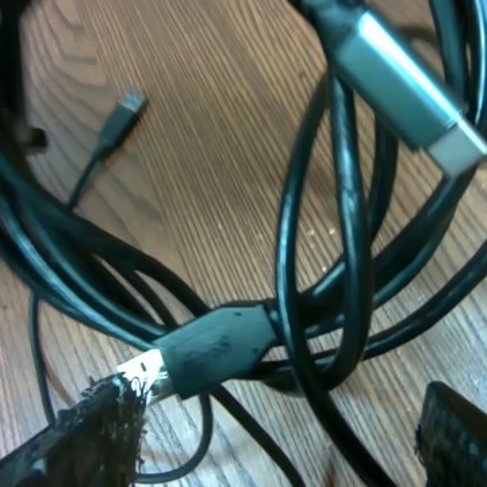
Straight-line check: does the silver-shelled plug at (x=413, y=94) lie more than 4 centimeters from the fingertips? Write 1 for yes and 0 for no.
1

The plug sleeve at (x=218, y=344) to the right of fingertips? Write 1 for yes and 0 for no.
0

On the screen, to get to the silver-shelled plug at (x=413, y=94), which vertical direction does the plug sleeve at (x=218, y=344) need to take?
up

